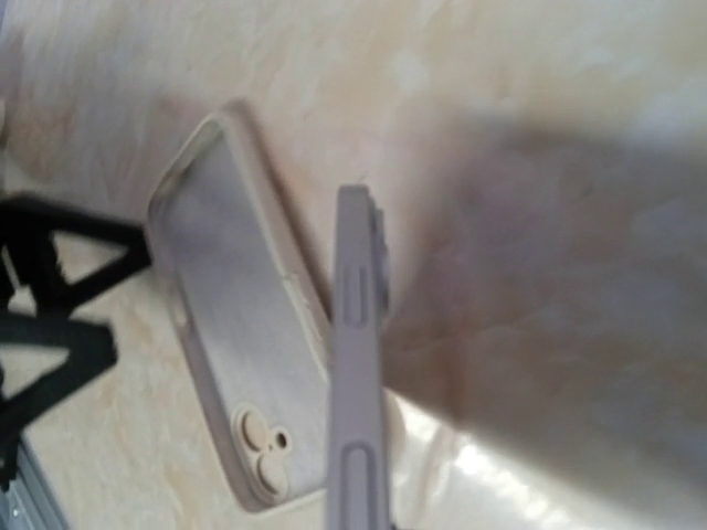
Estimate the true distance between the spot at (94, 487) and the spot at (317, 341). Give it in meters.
0.235 m.
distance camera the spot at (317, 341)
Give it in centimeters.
18.6 cm.
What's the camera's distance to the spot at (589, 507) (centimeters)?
12.9 cm.
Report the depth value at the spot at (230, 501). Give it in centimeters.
22.7 cm.
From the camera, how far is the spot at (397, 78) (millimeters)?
172 mm.
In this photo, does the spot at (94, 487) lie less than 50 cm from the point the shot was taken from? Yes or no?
Yes.
